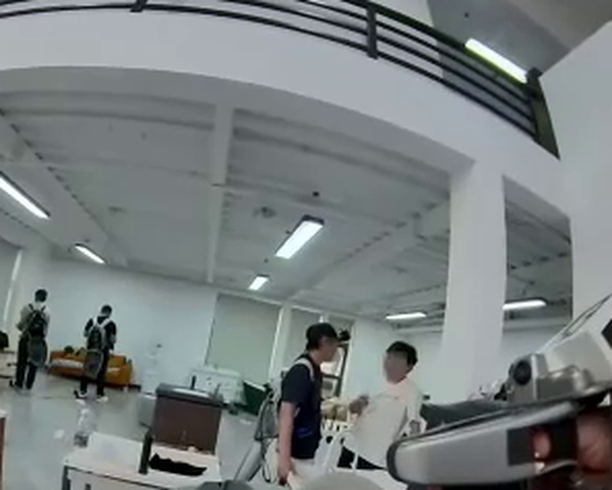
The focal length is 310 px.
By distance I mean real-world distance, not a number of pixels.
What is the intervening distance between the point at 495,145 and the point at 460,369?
1.403 meters

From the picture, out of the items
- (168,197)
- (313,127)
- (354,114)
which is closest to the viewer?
(354,114)

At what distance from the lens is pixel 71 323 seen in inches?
151.98

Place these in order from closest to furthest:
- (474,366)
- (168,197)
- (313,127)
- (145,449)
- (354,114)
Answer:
(145,449)
(474,366)
(354,114)
(313,127)
(168,197)

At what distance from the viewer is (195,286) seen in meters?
4.617

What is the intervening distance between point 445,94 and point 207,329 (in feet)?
13.484

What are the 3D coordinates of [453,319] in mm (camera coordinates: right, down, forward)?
(838, 378, 1717)

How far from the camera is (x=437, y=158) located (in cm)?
195.7

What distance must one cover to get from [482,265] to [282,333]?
3562 mm

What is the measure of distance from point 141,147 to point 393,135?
199.5 cm

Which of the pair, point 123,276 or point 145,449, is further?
point 123,276

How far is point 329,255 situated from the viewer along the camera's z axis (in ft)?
15.017

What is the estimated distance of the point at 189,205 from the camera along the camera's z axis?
3523 millimetres

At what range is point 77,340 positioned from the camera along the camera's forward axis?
3815 mm

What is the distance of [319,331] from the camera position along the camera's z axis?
6.543 ft

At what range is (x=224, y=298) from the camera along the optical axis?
183.65 inches

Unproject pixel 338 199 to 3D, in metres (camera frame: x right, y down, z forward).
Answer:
(0.305, -0.432, 3.104)

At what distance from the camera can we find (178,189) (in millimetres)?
3197

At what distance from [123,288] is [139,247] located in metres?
0.709

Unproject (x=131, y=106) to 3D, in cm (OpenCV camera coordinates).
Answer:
(-118.5, -107.2, 204.9)

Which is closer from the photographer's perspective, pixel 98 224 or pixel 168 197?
pixel 168 197

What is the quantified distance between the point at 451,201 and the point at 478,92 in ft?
3.323

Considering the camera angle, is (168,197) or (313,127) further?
(168,197)
